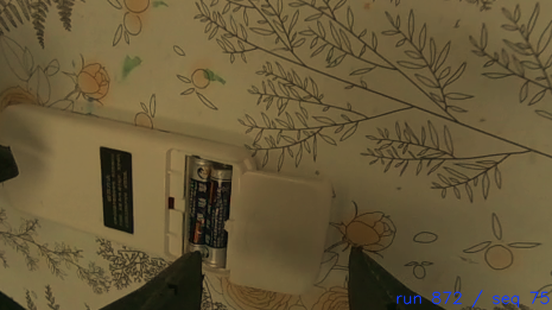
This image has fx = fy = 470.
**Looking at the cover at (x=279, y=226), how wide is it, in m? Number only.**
0.039

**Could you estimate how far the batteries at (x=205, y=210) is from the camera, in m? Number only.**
0.188

